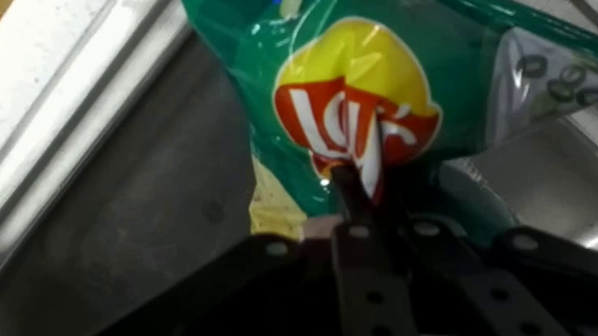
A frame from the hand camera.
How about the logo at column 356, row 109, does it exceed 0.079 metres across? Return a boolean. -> false
